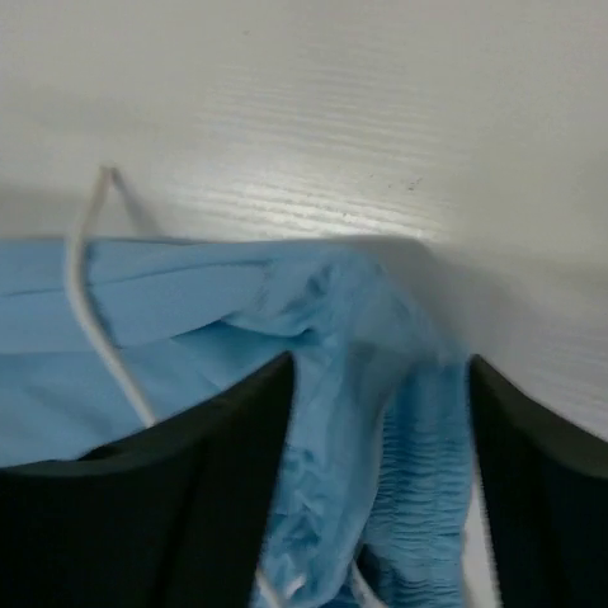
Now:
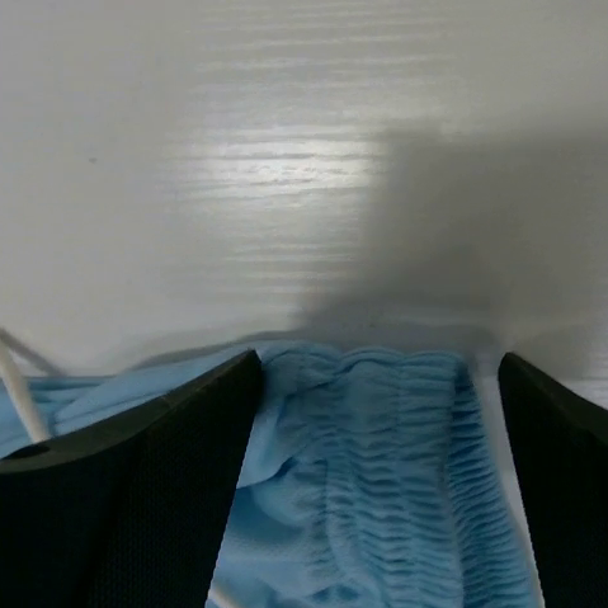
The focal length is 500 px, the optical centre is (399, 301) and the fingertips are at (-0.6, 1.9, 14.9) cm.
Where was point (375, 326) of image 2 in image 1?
[412, 190]
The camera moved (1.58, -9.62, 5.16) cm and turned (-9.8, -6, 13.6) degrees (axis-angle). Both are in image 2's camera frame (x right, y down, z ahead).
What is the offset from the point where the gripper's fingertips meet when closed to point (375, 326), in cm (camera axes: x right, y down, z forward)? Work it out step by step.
In image 1: (412, 190)
Lens distortion: small
With the camera's turn undone = (412, 190) rotated by (9.8, 6, -13.6) degrees = (428, 89)
Shift in y = 89 - 326 = -237 px
Pixels from centre = 89 - 301 = -212 px
Depth = (focal length × move down - pixels from centre × move ahead) / shift = (500 × (-9.62) - (-212) × 5.16) / (-237) = (-4810 - (-1093.92)) / (-237) = -3716.08 / (-237) = 15.7 cm
Right of the camera = (x - centre x) × depth / focal length = (375 - 399) × 15.7 / 500 = -0.8 cm
Down from the camera = (y - centre y) × depth / focal length = (326 - 301) × 15.7 / 500 = 0.8 cm
Offset = (right, down, depth) - fingertips = (-0.8, 0.8, 15.7) - (-0.6, 1.9, 14.9) = (-0.2, -1.1, 0.8) cm
Between the fingers? maybe
